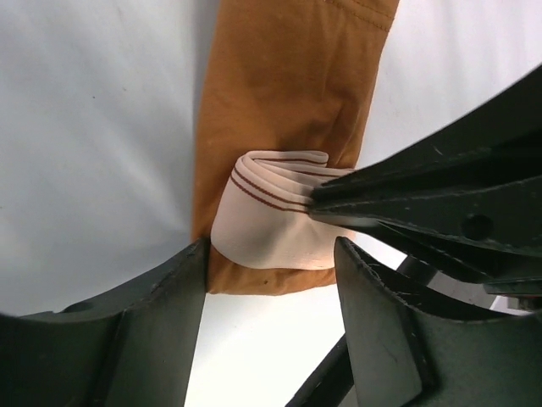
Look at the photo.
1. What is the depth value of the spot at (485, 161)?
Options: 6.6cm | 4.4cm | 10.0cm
10.0cm
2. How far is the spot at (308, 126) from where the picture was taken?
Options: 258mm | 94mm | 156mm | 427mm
156mm
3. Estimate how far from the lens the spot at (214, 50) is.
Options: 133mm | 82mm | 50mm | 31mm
133mm
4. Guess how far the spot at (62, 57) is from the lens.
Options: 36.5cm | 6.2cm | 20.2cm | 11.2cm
11.2cm
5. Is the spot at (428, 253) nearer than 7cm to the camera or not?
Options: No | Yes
No
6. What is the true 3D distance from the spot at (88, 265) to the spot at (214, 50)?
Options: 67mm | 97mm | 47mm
97mm
